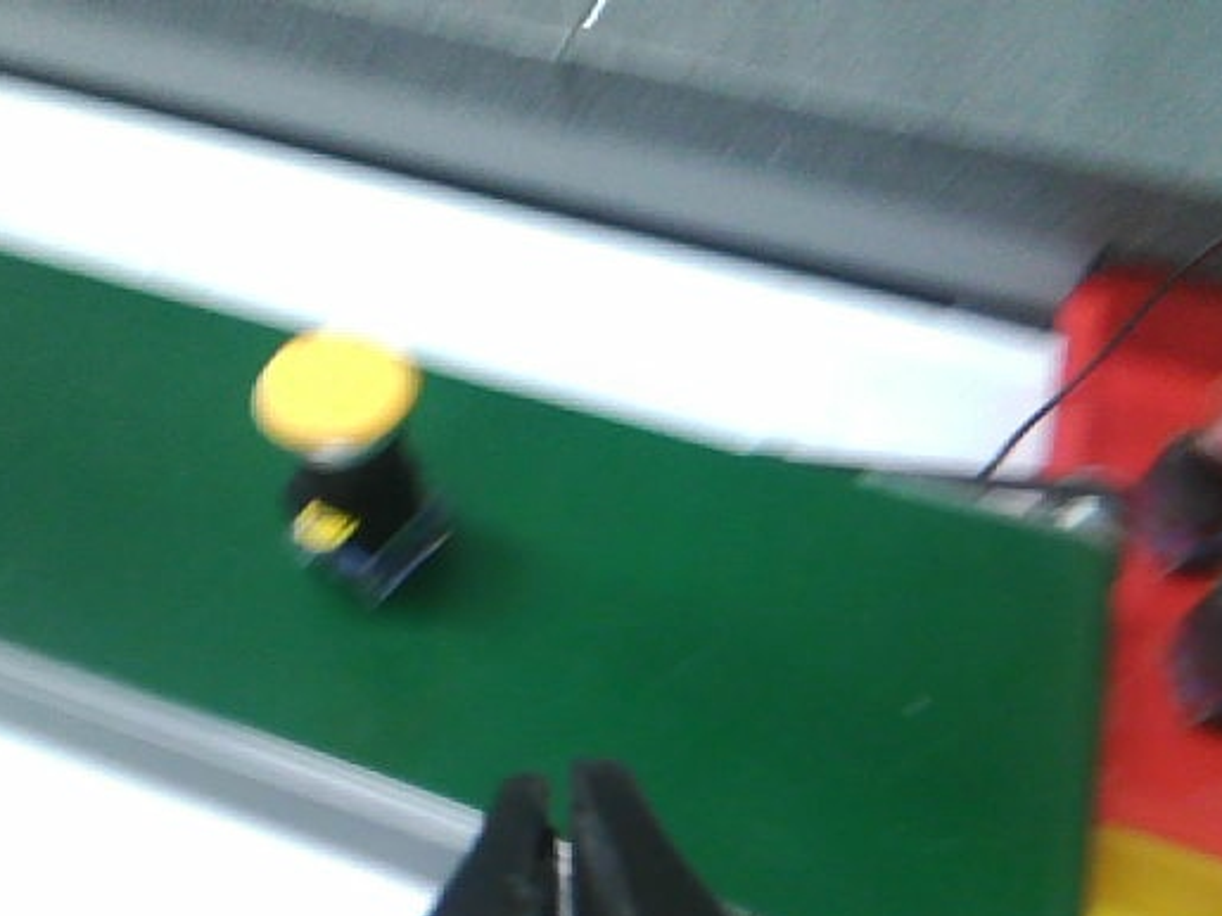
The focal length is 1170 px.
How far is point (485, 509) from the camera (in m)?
0.35
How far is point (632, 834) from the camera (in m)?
0.10
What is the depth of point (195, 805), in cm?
36.8
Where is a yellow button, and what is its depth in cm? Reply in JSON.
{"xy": [331, 392], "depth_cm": 28.0}
